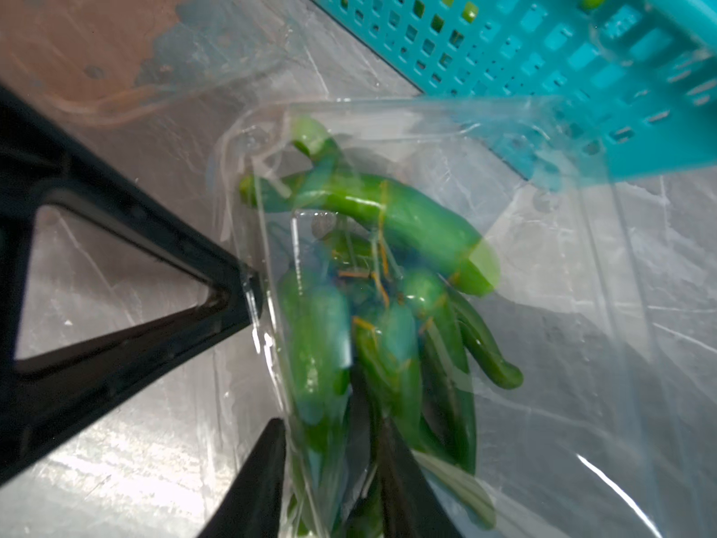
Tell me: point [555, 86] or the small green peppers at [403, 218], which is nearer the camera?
the small green peppers at [403, 218]

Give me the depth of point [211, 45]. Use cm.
16.4 centimetres

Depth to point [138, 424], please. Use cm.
12.5 centimetres

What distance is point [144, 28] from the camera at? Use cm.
15.8 centimetres

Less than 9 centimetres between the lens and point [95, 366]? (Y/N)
Y

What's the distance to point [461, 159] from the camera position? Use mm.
184 millimetres

